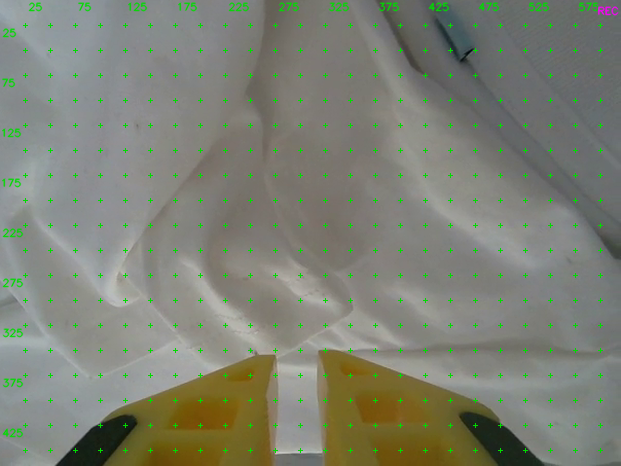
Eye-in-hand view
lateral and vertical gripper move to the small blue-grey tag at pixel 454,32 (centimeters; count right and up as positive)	[+4.2, +7.2]
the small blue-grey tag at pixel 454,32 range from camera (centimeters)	10.5
